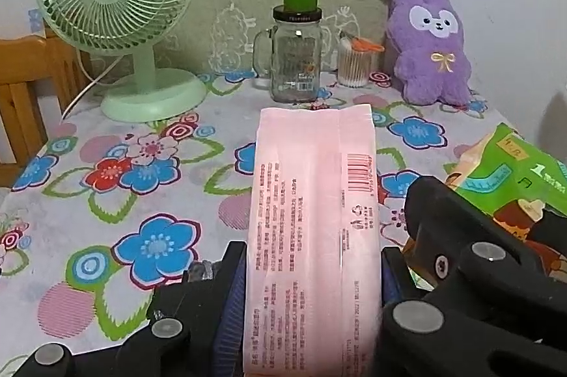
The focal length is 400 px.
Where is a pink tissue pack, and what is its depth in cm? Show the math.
Position in the image: (315, 279)
Edge pixels: (248, 247), (379, 253)
Size in the image = √((379 − 248)² + (253 − 247)²) = 131 px
Real size ≈ 3.6 cm
Depth = focal length × real size ÷ size in the image = 400 × 3.6 ÷ 131 = 11.0 cm
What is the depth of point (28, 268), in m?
0.30
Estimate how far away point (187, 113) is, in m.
0.56
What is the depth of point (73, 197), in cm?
38.6
